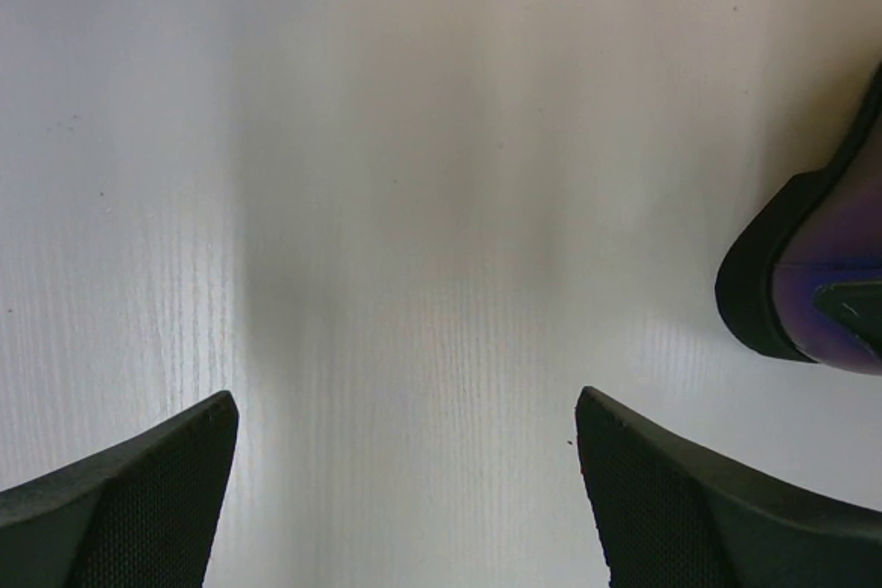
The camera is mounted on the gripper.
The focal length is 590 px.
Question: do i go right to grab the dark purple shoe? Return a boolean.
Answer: true

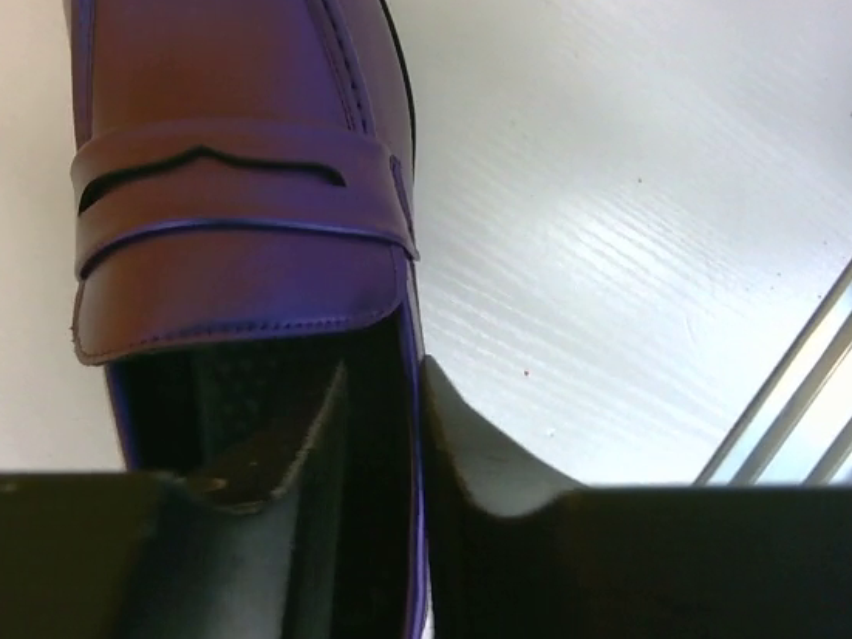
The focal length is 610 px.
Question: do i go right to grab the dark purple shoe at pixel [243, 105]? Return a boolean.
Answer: false

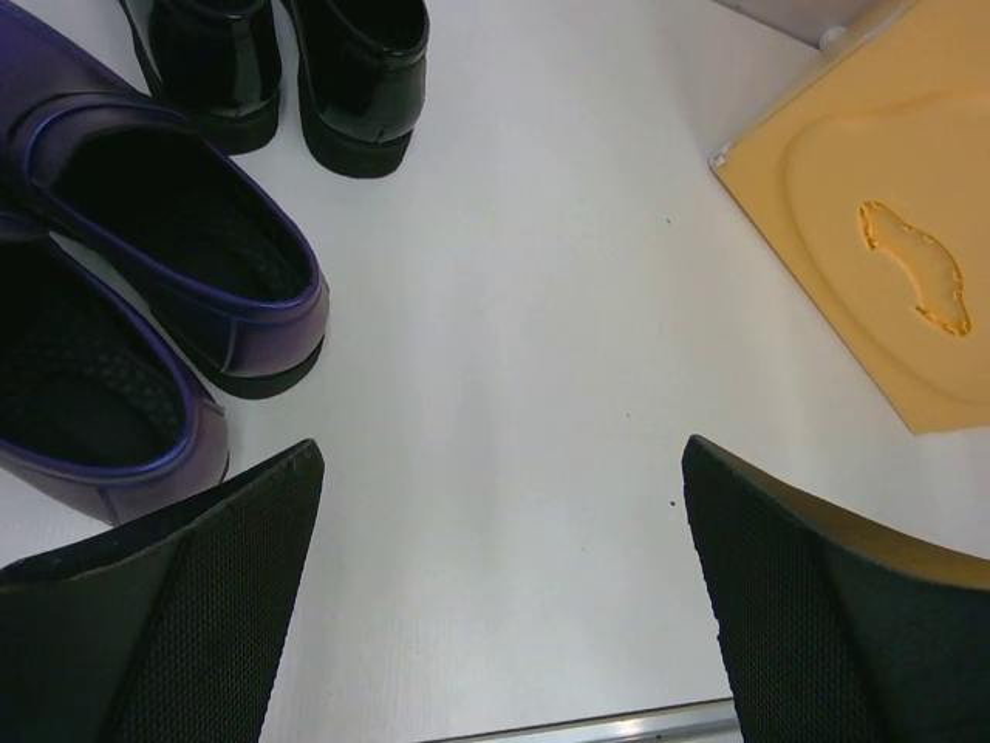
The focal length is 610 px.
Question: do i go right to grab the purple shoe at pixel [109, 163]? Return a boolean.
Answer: false

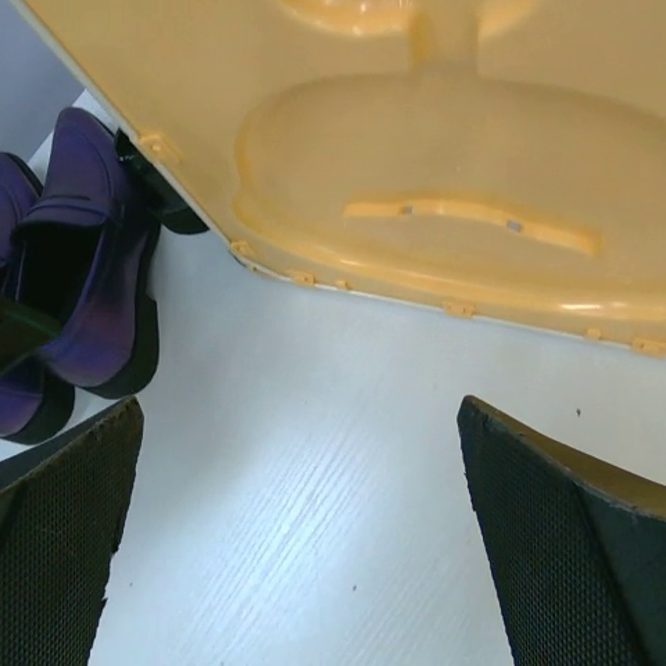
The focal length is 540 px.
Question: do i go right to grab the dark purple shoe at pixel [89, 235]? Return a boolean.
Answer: false

